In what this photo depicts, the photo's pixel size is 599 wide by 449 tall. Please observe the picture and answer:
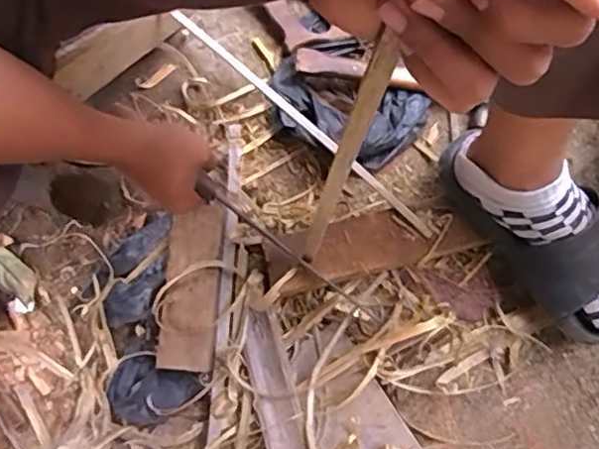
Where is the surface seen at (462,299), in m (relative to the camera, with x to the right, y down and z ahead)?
(0.190, 0.088, 0.698)

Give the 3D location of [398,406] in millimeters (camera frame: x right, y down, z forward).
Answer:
(110, 203, 668)

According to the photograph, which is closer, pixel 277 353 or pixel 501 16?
pixel 501 16

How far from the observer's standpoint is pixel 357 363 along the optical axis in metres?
0.666

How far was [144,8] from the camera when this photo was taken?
0.430 metres

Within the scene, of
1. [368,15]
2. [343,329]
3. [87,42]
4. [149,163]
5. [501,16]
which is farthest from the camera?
[343,329]

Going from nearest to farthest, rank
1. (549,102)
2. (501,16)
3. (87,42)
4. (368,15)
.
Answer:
1. (501,16)
2. (368,15)
3. (549,102)
4. (87,42)

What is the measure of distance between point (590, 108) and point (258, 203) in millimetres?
399

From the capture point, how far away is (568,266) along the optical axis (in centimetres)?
60.3

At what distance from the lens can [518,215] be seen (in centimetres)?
59.9

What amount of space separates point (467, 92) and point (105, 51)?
19.21 inches

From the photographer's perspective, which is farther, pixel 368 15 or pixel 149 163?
pixel 149 163

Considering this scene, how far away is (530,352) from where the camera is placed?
2.232ft

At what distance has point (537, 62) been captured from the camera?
22.3 centimetres

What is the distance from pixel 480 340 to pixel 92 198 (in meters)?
0.478

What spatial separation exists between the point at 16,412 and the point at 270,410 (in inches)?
11.31

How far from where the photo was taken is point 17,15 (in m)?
0.433

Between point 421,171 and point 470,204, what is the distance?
0.093 m

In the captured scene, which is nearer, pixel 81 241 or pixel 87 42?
pixel 87 42

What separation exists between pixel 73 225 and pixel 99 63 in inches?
8.25

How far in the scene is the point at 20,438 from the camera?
2.179ft

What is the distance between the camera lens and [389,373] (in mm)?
661

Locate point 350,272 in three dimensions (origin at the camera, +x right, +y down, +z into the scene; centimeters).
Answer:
(5.6, 5.2, 65.5)
